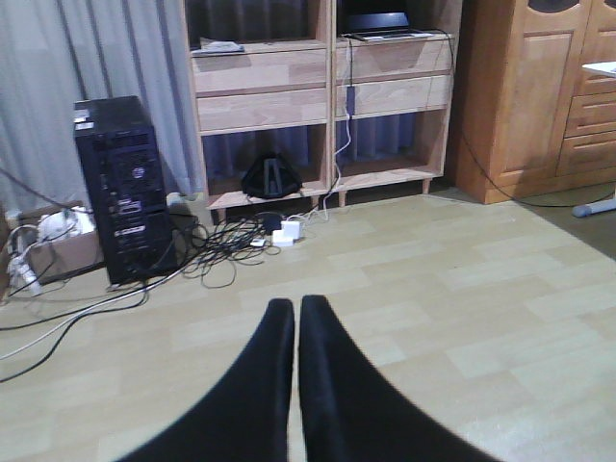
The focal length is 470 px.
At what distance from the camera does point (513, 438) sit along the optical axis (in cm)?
114.9

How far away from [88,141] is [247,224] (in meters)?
0.822

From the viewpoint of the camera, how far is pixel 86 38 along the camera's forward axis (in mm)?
2069

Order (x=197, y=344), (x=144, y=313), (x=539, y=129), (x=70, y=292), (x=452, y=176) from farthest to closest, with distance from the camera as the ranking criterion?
(x=452, y=176) → (x=539, y=129) → (x=70, y=292) → (x=144, y=313) → (x=197, y=344)

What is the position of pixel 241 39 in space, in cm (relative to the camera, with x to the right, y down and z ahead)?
(-25.7, -79.0, 220.9)

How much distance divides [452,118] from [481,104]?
0.232 m

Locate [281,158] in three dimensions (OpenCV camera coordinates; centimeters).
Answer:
(-7.0, -24.3, 218.5)

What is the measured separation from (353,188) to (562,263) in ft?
3.002

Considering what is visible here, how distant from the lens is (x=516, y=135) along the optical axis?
7.144 ft

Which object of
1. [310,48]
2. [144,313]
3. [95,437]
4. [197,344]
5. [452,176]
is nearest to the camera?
[95,437]

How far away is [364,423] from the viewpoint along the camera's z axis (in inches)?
2.63

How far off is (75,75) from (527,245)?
2.048 m

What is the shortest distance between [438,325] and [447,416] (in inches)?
13.97

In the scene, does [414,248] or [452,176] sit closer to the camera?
[414,248]

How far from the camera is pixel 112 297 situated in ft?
5.638

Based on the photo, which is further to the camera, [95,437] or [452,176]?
[452,176]

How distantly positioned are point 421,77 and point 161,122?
122.6 centimetres

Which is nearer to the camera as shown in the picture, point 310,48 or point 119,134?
point 119,134

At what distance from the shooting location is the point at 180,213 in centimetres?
232.0

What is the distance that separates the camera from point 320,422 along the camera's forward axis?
7.2 cm

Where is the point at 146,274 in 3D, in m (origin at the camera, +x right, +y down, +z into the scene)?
(-0.567, 0.241, 1.811)

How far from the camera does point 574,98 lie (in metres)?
2.190

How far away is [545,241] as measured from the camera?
6.476 ft
